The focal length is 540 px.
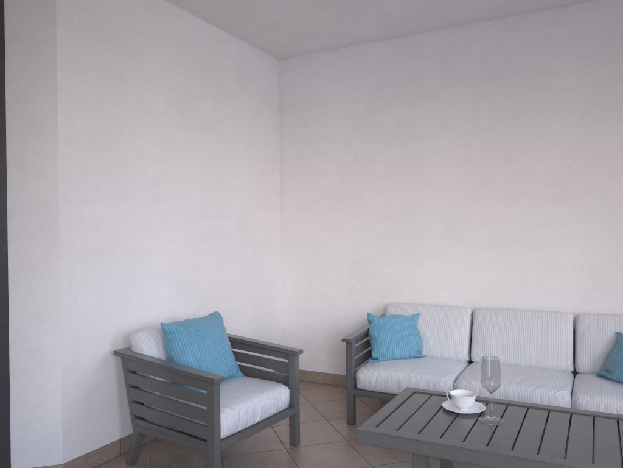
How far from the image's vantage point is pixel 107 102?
3192 mm

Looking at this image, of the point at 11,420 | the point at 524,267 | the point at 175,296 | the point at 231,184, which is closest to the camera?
the point at 11,420

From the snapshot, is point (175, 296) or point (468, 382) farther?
point (175, 296)

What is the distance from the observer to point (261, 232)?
463cm

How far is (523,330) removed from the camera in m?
3.72

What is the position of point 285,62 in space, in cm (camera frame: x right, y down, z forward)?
(-24, -155, 489)

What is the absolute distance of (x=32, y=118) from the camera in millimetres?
2862

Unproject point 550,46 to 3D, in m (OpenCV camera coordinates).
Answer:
(1.71, -1.34, 3.85)

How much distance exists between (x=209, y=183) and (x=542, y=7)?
2.70 m

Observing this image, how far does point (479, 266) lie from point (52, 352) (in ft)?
9.69

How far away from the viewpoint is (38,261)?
2.87 metres

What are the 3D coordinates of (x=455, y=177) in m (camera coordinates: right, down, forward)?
(1.12, -0.44, 4.17)

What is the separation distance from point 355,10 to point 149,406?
9.66 feet

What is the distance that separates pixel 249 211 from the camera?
448 centimetres

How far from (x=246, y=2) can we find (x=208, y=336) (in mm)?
2246

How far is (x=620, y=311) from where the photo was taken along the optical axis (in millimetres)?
3668

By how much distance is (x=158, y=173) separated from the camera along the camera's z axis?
11.7ft

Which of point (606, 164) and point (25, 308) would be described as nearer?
point (25, 308)

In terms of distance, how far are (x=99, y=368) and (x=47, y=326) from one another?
42cm

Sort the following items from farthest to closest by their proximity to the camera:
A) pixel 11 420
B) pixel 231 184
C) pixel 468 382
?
1. pixel 231 184
2. pixel 468 382
3. pixel 11 420

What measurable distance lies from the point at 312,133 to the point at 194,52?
1290 mm

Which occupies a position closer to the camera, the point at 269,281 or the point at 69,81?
the point at 69,81

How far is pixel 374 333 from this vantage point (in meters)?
3.91
